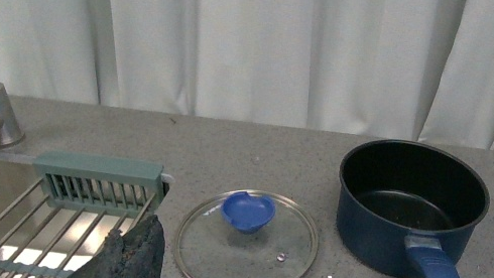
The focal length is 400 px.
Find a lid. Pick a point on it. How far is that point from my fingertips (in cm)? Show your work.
Where the fingertips would meet: at (331, 230), depth ≈ 10.2 cm
Lid: at (249, 264), depth ≈ 45.3 cm
Forward = object depth − fingertip depth = 45.3 − 10.2 = 35.1 cm
Right of the fingertips ≈ -5.7 cm
Down from the fingertips ≈ 10.2 cm
Total distance = √(forward² + right² + down²) = √(35.1² + (-5.7)² + 10.2²) = 37.0 cm
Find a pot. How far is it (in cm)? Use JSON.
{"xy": [413, 203], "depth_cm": 55.1}
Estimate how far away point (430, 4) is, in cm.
56.8
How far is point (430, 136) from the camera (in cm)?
69.3
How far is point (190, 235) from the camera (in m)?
0.49
